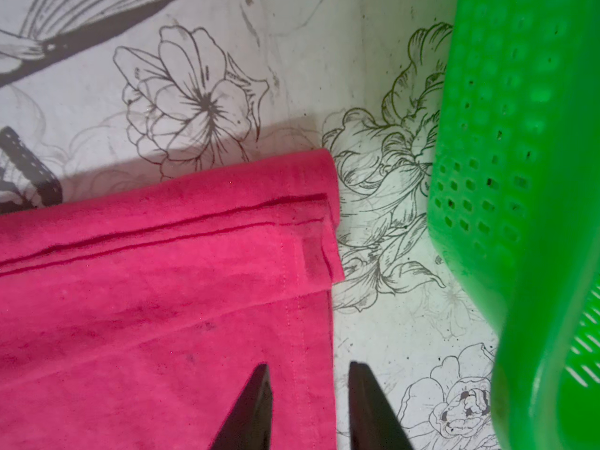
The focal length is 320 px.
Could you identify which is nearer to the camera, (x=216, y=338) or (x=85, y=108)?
(x=85, y=108)

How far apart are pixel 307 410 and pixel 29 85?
0.627 ft

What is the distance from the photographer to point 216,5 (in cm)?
11.6

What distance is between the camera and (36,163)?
0.123 m

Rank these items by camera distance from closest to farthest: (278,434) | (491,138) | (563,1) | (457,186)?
(563,1) < (491,138) < (457,186) < (278,434)

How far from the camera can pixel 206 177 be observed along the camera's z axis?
0.409 ft

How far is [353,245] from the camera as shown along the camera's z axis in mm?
164

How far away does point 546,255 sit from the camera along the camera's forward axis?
6.2 cm

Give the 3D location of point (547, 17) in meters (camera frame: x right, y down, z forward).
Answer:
(0.064, -0.050, 0.076)

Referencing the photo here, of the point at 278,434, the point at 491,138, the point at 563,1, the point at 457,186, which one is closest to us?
the point at 563,1

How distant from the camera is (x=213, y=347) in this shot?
0.539ft

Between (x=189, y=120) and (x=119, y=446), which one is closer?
(x=189, y=120)

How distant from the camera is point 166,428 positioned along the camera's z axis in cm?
17.4

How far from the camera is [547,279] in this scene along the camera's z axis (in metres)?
0.063

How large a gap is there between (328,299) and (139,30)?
0.444 ft

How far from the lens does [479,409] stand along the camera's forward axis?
230 millimetres

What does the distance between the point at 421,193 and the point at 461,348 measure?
0.107 meters

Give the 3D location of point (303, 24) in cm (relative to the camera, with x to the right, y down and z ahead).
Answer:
(0.2, -7.6, 12.4)

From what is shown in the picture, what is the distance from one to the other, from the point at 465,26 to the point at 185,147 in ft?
0.389

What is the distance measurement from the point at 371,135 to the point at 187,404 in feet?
0.512

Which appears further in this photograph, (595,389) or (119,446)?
(119,446)

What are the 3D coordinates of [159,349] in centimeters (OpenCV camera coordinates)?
(-6.6, 5.4, 15.8)

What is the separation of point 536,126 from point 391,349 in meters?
0.145
